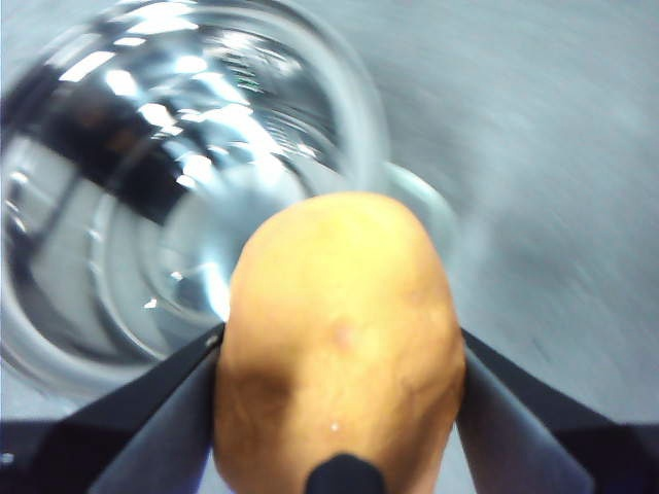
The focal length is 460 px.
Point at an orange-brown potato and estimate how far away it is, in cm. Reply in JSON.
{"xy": [342, 359], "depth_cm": 8.1}
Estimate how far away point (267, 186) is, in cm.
34.8
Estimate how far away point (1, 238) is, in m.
0.262
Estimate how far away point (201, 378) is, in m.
0.103
